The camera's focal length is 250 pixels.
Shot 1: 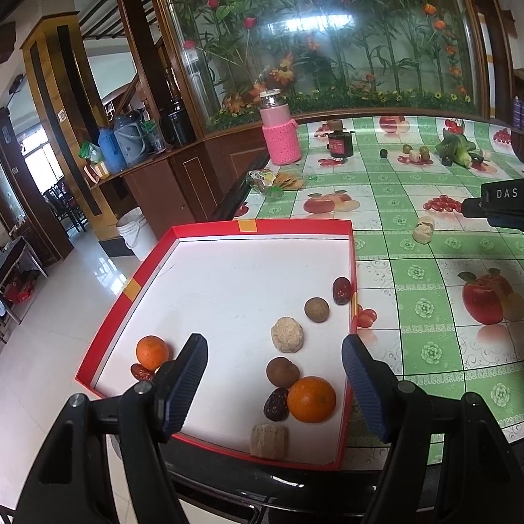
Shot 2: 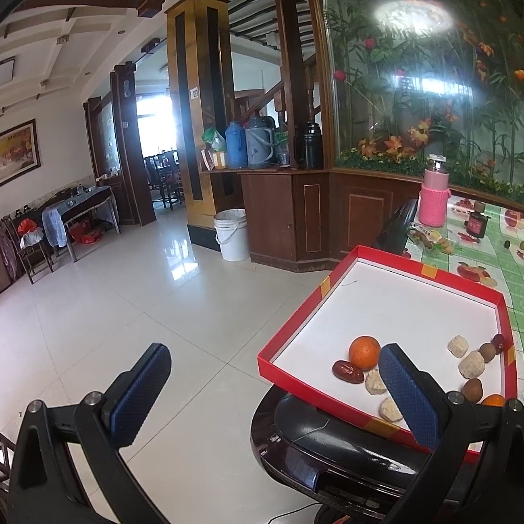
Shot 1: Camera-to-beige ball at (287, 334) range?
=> 198 millimeters
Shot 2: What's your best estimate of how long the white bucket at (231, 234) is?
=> 442 millimeters
